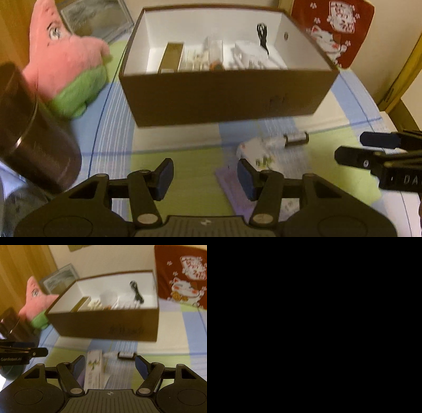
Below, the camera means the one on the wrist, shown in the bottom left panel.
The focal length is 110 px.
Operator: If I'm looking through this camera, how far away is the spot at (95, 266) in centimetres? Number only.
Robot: 59.6
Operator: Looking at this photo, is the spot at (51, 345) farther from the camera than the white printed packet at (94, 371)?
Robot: yep
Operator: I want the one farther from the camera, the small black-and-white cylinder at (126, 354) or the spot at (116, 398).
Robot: small black-and-white cylinder at (126, 354)
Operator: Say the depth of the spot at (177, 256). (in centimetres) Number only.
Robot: 25.5
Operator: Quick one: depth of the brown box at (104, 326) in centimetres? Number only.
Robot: 30.3
